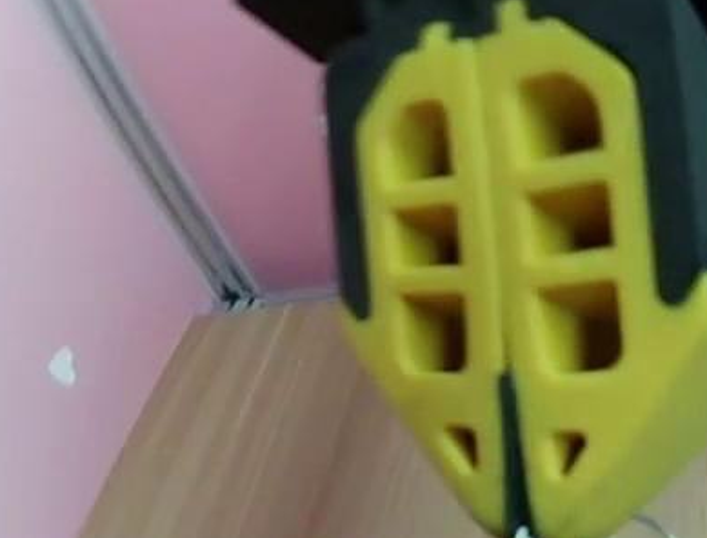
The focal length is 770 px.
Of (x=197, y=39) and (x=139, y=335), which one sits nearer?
(x=197, y=39)

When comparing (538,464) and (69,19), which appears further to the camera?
(69,19)

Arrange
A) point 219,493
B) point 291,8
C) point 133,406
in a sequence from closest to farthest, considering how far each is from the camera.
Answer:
point 291,8, point 219,493, point 133,406

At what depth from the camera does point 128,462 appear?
72.7 cm

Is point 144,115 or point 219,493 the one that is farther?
point 144,115

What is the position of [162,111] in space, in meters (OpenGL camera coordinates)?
(-0.213, 0.168, -0.808)

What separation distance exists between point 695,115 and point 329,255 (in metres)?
0.799

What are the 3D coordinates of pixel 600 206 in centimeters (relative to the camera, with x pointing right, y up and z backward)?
(2.6, 0.7, -7.9)

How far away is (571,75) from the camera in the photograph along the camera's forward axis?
0.079 metres

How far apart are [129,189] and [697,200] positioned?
816 mm

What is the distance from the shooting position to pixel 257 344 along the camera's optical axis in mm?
785

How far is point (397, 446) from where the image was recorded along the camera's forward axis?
1.927ft

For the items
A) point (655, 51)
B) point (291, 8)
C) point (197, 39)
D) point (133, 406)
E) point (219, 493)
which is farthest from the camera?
point (133, 406)

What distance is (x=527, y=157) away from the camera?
3.28 inches

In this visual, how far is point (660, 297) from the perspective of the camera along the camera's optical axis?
0.072m

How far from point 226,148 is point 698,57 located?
2.510ft

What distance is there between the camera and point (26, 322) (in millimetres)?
684

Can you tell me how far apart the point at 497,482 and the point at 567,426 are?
0.039 feet

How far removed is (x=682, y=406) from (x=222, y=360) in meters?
0.741

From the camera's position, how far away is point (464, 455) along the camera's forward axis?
0.090 meters

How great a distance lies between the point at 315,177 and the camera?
79.9 cm

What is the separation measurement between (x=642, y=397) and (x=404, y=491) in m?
0.498

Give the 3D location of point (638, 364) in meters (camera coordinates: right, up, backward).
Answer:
(0.029, -0.010, -0.074)
